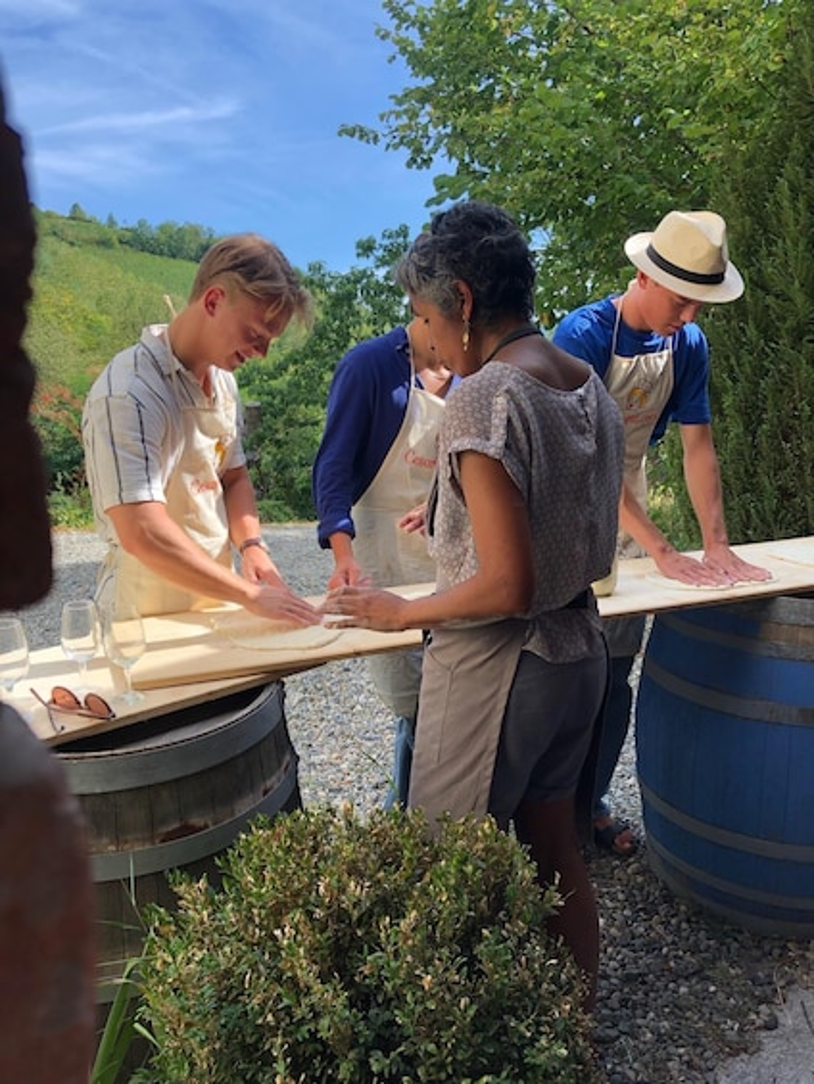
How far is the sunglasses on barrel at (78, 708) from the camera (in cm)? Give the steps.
Edges: (29, 688), (114, 717)
True span: about 20.2 cm
Span in pixels = sqrt((114 - 29)^2 + (717 - 688)^2) = 90 px
Focal length: about 930 px
Depth = focal length * true span / span in pixels = 930 * 20.2 / 90 = 208.7 cm
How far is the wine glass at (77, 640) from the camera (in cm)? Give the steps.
Edges: (83, 599), (83, 692)
True span: about 22.0 cm
Span in pixels = 692 - 599 = 93 px
Depth = focal length * true span / span in pixels = 930 * 22.0 / 93 = 220.0 cm
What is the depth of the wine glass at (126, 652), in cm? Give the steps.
Edges: (122, 613), (126, 705)
True span: about 22.3 cm
Span in pixels = sqrt((126 - 122)^2 + (705 - 613)^2) = 92 px
Depth = focal length * true span / span in pixels = 930 * 22.3 / 92 = 225.4 cm
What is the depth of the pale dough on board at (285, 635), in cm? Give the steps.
Edges: (235, 646), (340, 631)
True span: about 29.6 cm
Span in pixels = sqrt((340 - 235)^2 + (646 - 631)^2) = 106 px
Depth = focal length * true span / span in pixels = 930 * 29.6 / 106 = 259.7 cm
